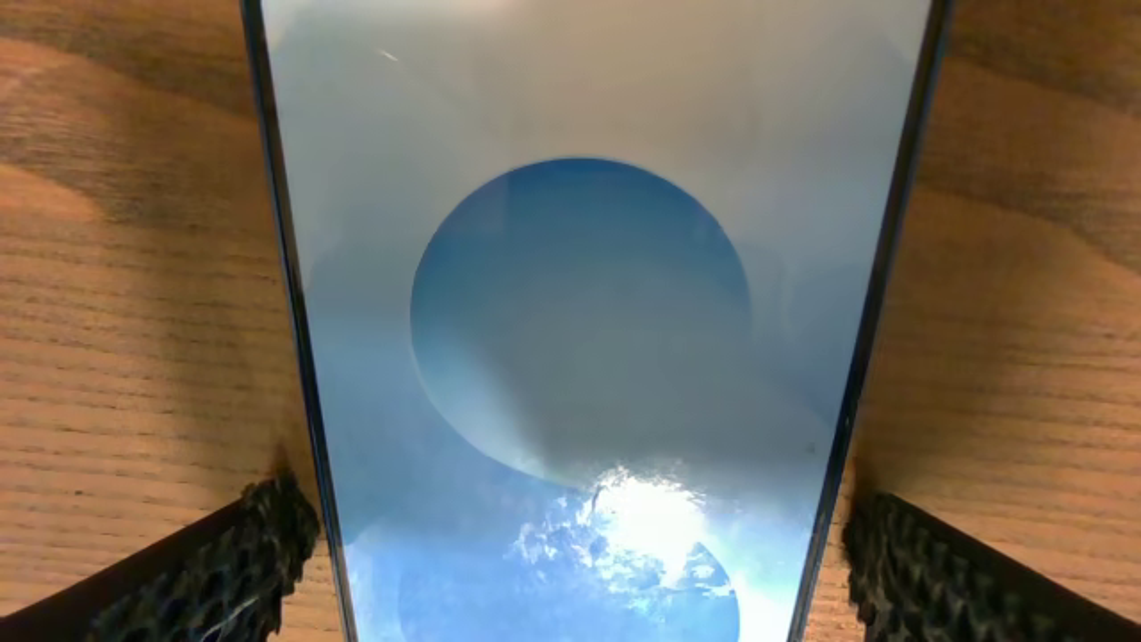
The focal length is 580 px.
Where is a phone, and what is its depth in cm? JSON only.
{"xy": [592, 179], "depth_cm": 6.8}
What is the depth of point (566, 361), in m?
0.076
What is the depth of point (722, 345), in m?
0.076
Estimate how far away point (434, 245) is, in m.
0.071
